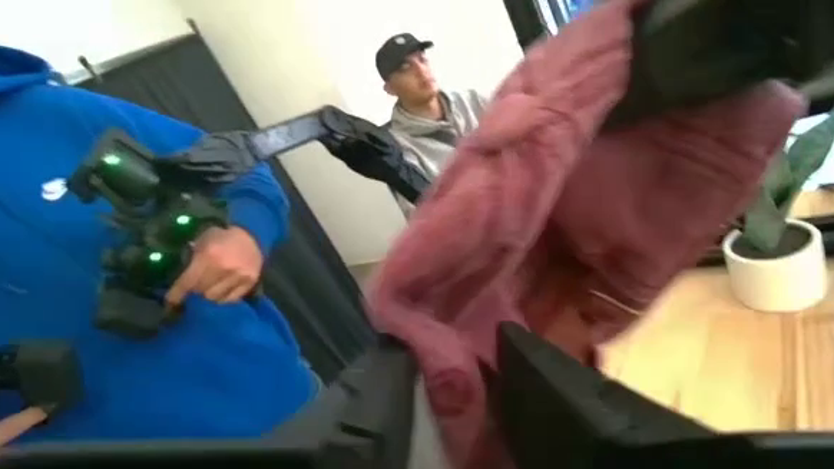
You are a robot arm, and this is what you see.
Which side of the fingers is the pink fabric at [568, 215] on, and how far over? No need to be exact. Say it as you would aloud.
forty millimetres to the right

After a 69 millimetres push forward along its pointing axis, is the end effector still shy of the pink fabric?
no

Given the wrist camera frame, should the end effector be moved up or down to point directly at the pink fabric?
up

